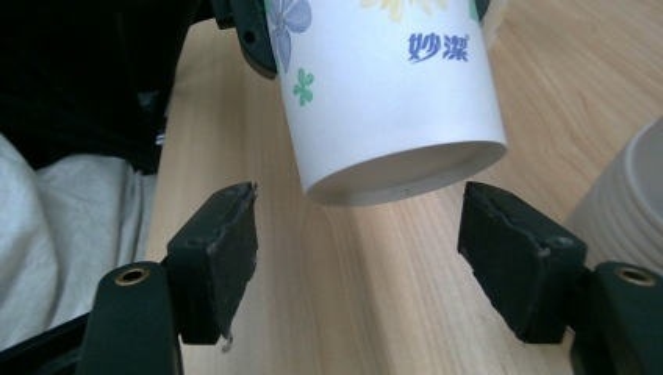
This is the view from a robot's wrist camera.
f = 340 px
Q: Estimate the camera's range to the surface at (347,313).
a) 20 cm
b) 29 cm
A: a
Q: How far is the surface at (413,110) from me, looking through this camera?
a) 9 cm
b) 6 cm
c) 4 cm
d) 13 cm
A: a
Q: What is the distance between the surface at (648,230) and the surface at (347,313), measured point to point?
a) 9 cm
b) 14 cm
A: b
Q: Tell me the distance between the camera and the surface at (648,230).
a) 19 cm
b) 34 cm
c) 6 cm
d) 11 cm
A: d
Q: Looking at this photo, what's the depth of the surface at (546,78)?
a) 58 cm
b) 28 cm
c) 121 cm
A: b
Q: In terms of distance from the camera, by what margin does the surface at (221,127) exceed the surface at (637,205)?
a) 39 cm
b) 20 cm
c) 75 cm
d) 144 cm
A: b
